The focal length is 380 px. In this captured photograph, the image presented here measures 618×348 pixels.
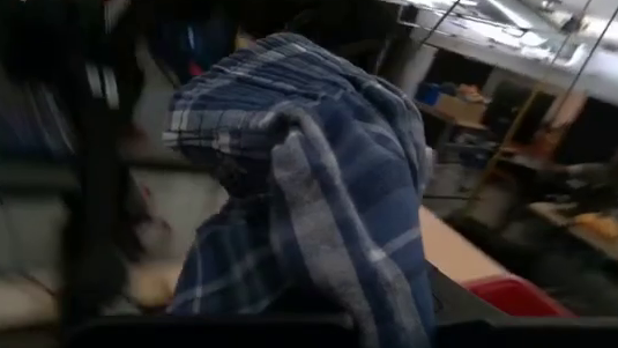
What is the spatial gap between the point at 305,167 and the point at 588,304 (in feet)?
8.98

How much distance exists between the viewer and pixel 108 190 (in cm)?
51.5

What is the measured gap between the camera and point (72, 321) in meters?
0.55

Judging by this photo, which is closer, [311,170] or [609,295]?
[311,170]

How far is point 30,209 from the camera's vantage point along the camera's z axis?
0.82 metres

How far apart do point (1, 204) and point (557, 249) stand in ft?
9.23

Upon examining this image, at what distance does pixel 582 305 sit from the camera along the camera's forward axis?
214.2 cm

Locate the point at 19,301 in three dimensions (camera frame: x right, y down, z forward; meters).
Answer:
(-0.463, 0.203, 0.613)

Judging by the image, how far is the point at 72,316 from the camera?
548 millimetres

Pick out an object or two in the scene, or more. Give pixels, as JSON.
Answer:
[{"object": "plaid shirt", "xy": [333, 252]}]

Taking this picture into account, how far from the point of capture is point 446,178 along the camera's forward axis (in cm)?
404.3

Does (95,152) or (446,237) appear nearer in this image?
(95,152)

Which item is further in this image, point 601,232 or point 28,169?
point 601,232

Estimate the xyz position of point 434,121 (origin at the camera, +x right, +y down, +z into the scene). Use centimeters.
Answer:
(138.2, -56.8, 406.4)

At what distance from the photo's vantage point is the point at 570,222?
2.24m

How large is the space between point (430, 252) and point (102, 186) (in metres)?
0.95

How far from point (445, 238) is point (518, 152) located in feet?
6.56

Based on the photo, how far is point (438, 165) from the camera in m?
4.09
